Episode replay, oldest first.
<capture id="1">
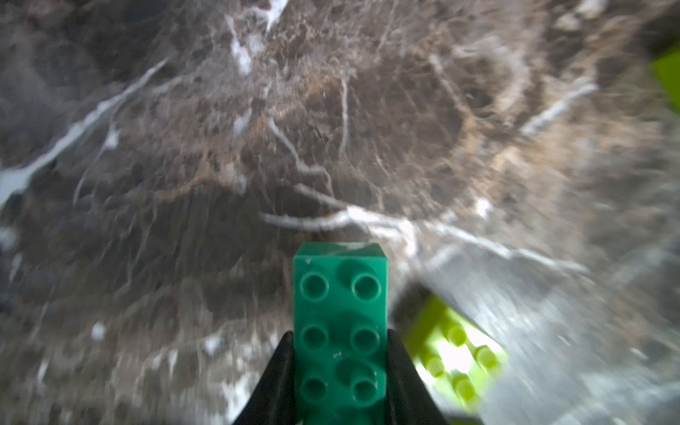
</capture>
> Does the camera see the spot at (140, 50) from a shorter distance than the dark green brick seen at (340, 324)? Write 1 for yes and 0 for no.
0
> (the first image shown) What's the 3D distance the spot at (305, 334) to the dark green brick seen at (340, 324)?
1.2 cm
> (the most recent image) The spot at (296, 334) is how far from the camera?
7.8 cm
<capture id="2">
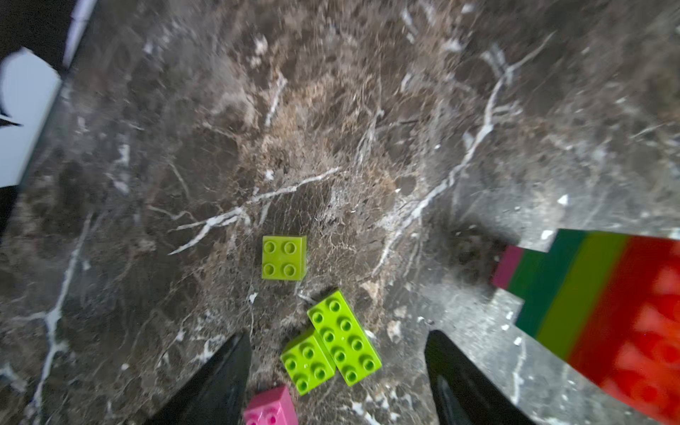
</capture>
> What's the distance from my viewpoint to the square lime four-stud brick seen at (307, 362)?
18.2 cm
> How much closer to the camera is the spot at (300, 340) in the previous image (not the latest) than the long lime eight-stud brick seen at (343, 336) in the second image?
11.4 cm
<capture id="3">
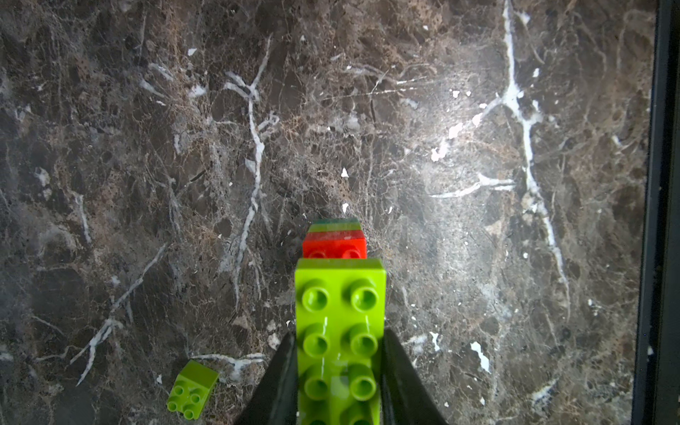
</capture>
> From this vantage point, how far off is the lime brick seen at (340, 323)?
8.2 cm
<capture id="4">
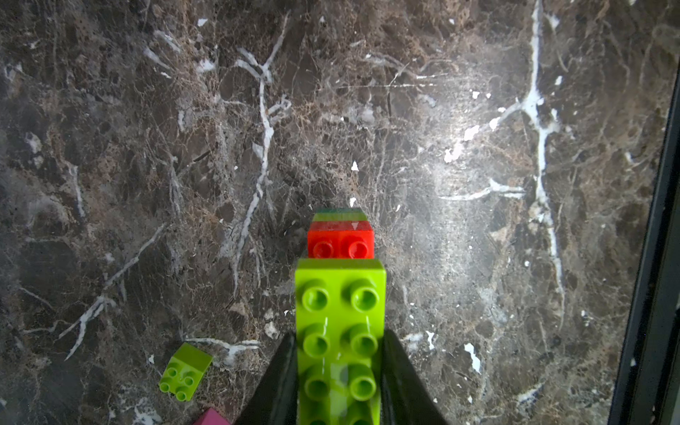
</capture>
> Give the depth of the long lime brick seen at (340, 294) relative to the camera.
8.1 cm
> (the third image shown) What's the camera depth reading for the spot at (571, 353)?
21.9 cm
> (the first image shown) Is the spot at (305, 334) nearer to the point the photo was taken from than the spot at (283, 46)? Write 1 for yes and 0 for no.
1
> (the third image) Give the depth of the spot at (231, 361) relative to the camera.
23.1 cm
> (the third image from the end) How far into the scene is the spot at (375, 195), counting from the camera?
20.0 cm
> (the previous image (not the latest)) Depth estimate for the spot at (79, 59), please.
20.9 cm
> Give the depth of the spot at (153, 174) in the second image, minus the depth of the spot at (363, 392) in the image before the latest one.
13.7 cm
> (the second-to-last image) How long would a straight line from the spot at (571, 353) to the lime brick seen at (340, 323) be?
27.1 cm
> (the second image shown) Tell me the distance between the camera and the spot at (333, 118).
20.5 cm
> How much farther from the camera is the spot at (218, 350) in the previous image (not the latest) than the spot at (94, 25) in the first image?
10.9 cm
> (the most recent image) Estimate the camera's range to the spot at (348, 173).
20.5 cm
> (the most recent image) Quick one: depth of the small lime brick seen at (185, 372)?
21.2 cm
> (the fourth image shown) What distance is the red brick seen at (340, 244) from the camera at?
11.1 cm
